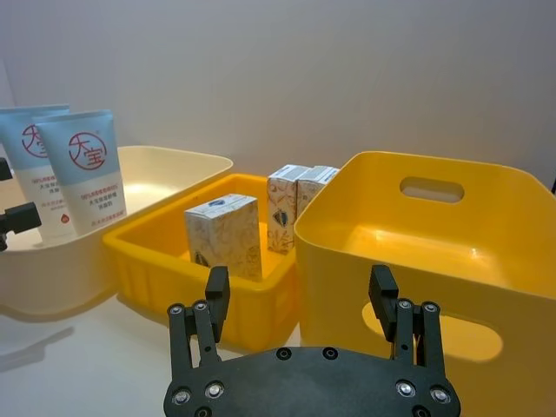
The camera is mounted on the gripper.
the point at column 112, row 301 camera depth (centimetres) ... 34.5
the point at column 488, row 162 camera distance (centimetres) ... 42.2
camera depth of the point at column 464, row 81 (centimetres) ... 40.2
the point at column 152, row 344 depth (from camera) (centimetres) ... 29.5
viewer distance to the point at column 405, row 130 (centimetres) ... 44.7
